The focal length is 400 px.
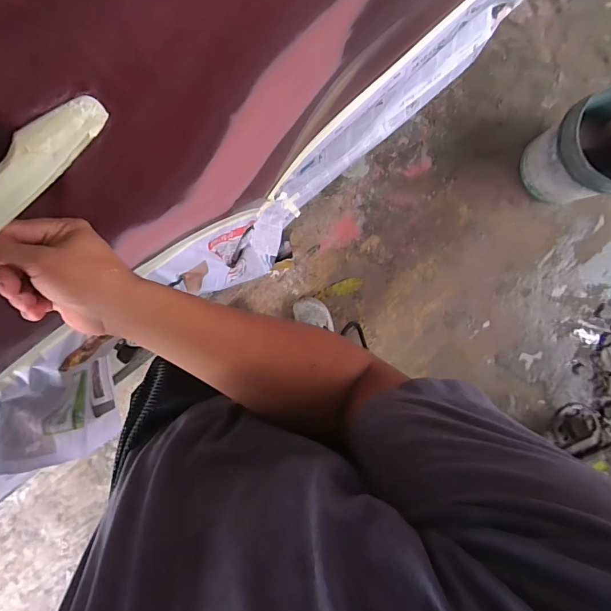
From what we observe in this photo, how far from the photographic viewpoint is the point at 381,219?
57.76 inches

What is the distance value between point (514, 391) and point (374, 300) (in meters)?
0.608

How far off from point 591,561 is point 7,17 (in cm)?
38.2

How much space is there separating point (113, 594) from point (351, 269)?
1268 millimetres

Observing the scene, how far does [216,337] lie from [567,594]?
0.259 meters

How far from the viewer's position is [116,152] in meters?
0.326

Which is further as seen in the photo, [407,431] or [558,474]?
[407,431]

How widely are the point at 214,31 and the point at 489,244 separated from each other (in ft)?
4.570

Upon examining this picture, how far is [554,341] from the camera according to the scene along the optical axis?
1544 mm

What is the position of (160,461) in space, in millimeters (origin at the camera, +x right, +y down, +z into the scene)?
(-122, 125, 354)

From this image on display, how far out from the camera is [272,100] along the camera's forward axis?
0.436 m

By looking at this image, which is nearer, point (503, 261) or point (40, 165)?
point (40, 165)

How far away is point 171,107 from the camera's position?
0.328 meters

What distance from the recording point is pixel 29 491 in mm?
1539

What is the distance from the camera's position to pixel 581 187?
1.197m

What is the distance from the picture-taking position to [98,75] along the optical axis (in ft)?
0.886

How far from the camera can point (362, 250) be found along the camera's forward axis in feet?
4.783

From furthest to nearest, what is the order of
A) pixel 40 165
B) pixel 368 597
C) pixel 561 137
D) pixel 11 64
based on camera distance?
pixel 561 137 > pixel 40 165 > pixel 11 64 > pixel 368 597

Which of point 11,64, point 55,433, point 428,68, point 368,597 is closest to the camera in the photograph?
point 368,597

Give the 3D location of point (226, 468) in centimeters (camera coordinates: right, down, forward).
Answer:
(-6.3, 12.3, 33.5)

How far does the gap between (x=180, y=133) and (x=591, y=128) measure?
149.2 centimetres

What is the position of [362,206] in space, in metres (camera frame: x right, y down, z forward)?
(0.209, -0.378, 1.452)

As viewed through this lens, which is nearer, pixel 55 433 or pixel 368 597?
pixel 368 597
